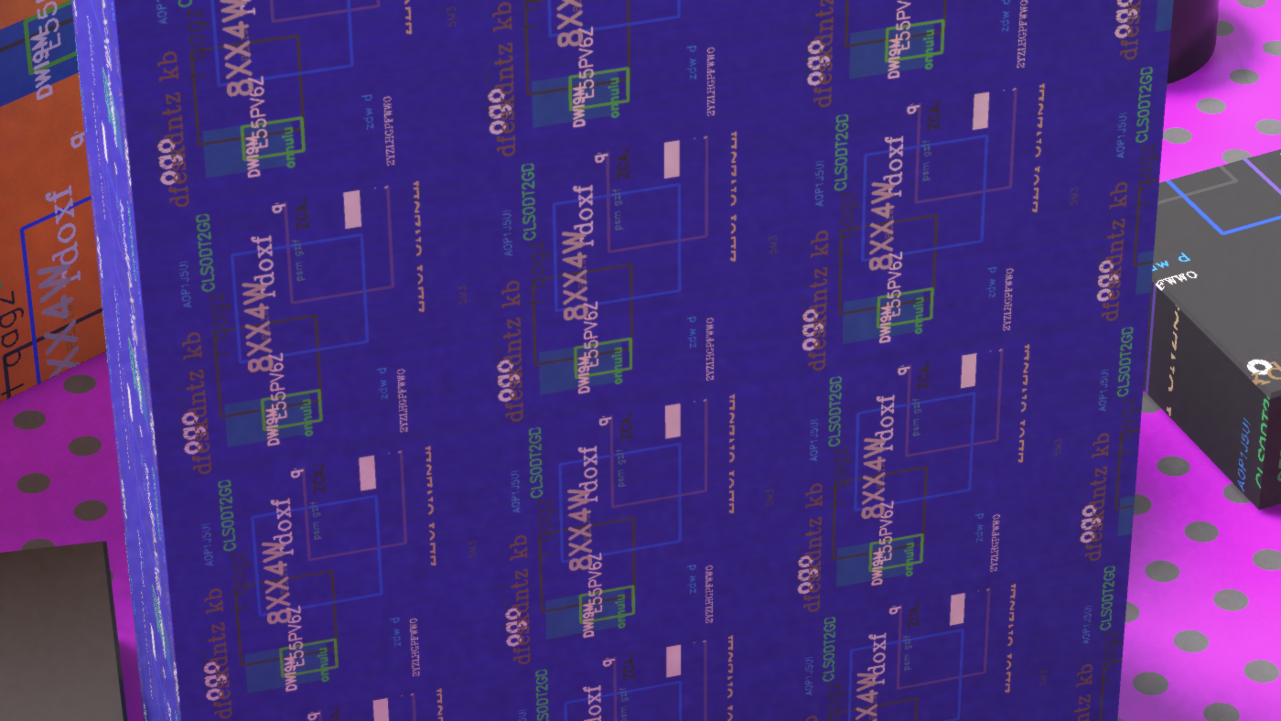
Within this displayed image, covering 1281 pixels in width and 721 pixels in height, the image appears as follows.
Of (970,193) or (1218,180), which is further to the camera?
(1218,180)

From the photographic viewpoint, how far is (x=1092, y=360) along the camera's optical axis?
710 mm

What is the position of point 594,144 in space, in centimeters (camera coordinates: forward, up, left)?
(65.8, 3.4, 0.7)

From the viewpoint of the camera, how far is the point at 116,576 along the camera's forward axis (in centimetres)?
82.5

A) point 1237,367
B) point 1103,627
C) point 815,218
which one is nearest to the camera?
point 815,218

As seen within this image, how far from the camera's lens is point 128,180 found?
64.2cm

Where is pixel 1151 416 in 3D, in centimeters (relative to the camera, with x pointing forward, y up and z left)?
(86.5, -1.2, -10.5)

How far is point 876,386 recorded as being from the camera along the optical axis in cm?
70.1

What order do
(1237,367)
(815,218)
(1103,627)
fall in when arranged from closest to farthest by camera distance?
(815,218)
(1103,627)
(1237,367)

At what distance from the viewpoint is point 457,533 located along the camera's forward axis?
0.695m

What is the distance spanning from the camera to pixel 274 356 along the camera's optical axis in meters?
0.664

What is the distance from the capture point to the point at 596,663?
0.719 meters

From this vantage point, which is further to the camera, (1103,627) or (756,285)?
(1103,627)

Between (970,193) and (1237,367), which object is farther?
(1237,367)

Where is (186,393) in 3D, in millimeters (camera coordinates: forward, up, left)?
(664, -5, 71)

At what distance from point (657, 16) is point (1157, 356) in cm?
24.3

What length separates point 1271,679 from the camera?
79.8cm

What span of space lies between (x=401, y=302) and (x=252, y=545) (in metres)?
0.051

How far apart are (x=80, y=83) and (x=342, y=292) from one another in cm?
6.5

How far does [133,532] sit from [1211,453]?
23.6 cm

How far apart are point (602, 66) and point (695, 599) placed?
11.0cm

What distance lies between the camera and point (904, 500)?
0.717 m
